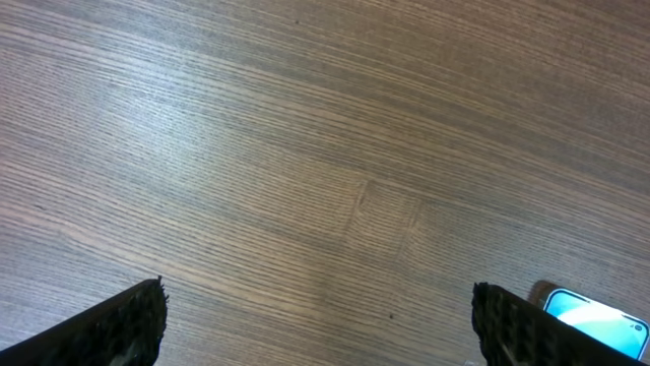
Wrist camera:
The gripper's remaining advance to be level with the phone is 3 inches.
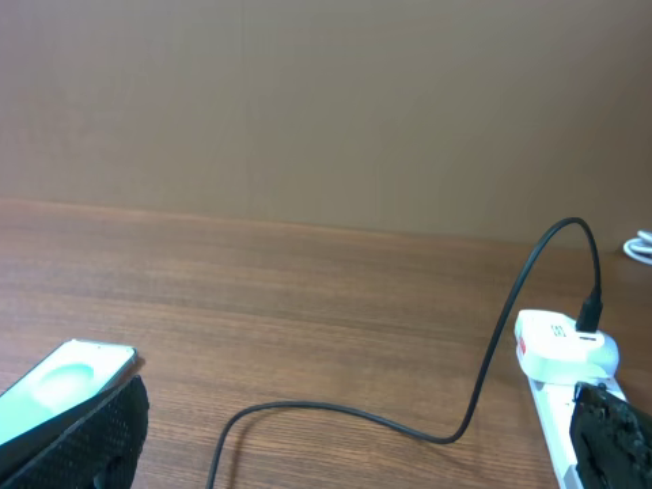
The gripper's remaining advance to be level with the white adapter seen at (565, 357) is 8 inches.
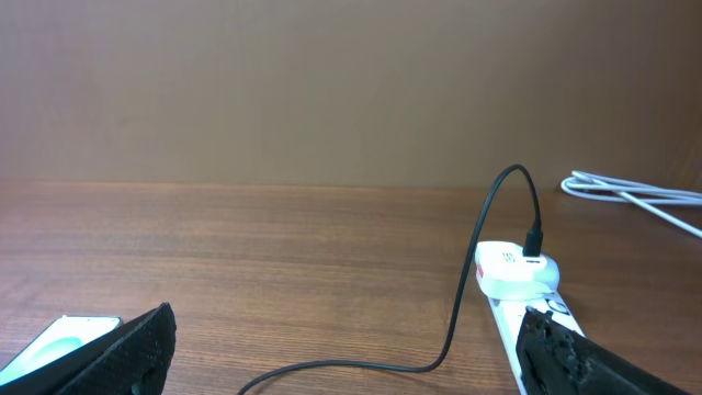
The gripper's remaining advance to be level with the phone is 7 inches.
